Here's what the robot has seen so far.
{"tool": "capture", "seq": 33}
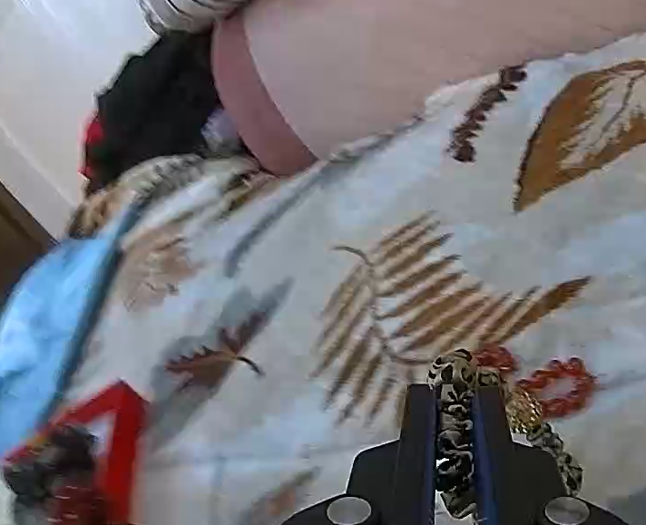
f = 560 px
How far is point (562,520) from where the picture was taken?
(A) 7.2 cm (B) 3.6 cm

A

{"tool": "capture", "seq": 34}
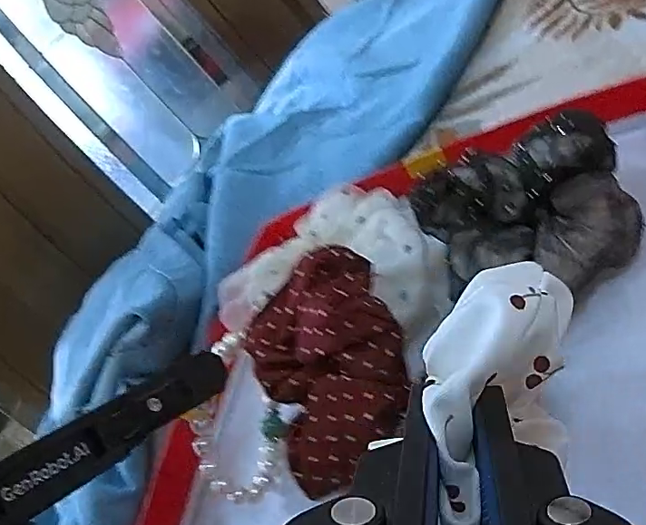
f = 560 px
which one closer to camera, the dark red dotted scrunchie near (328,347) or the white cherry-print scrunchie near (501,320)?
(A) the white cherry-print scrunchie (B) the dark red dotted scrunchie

A

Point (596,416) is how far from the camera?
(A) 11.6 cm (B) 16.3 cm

B

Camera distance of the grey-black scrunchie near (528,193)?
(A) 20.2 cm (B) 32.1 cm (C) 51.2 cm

A

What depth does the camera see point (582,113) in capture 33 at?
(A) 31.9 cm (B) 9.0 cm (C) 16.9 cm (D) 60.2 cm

A

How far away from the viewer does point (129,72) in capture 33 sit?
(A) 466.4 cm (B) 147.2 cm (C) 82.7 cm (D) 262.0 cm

C

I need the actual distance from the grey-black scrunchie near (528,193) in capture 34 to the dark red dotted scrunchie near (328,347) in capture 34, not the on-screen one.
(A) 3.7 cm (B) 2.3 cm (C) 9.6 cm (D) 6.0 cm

C

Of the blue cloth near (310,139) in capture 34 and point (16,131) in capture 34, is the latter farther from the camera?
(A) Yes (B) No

A

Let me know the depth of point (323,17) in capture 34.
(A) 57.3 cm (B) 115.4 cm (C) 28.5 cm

B

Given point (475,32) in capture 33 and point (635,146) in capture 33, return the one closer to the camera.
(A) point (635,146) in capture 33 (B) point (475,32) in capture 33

A

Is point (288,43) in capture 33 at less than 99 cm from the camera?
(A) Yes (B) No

A

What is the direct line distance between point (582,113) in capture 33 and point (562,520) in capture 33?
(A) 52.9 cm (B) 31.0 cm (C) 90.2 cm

B

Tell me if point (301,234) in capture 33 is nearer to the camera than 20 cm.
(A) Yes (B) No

B

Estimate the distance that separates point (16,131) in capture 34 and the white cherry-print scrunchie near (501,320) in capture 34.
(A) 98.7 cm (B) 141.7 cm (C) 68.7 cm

A

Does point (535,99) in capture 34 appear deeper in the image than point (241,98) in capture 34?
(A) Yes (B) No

B

